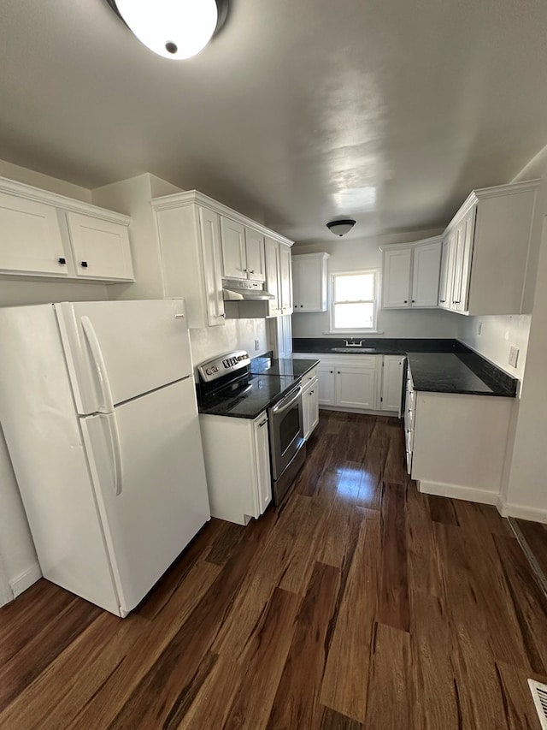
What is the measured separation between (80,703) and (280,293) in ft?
10.9

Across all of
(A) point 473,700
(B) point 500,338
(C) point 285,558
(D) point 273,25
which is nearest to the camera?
(D) point 273,25

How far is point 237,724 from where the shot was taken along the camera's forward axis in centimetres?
117

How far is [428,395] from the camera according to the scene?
241 cm

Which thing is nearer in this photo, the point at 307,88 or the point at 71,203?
the point at 307,88

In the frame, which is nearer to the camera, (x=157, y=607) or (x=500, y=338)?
(x=157, y=607)

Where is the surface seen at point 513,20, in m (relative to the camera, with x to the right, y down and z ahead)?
(0.82, -1.17, 1.00)

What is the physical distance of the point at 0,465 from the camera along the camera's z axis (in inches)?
66.9

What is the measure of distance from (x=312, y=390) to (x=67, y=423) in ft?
8.07

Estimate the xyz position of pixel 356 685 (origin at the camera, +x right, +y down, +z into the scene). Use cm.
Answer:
(36, 139, 128)

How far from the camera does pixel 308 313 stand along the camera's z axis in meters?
4.72

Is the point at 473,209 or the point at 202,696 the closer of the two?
the point at 202,696

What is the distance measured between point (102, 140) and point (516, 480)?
11.3ft

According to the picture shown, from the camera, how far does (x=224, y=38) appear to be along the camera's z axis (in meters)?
1.03

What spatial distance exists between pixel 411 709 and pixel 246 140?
9.23ft

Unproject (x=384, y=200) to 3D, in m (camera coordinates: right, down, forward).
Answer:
(1.06, -1.58, 2.82)

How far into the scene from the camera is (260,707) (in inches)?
47.9

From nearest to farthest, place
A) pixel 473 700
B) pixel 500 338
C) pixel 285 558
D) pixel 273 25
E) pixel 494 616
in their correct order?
pixel 273 25 < pixel 473 700 < pixel 494 616 < pixel 285 558 < pixel 500 338

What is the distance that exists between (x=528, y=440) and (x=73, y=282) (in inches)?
130

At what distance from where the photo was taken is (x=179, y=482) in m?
1.90

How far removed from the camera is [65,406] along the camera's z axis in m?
1.38

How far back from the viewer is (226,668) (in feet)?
4.43

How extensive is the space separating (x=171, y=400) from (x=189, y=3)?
1.65m
